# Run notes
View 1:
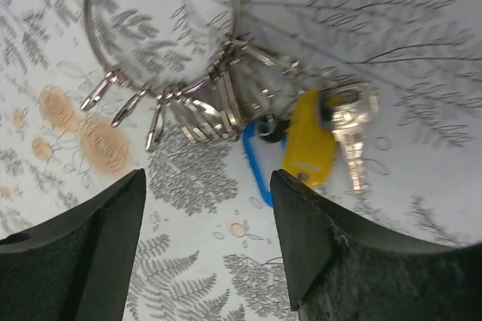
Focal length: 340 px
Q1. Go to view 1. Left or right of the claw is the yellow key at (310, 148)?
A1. Right.

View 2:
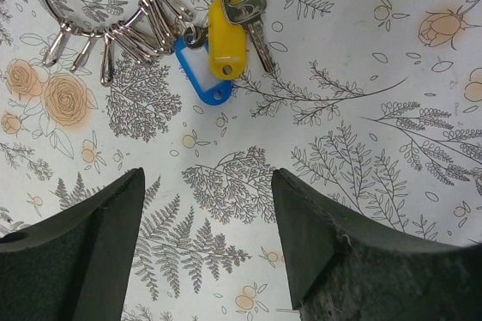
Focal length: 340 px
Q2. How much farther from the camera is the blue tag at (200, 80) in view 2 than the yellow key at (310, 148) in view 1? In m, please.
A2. 0.059 metres.

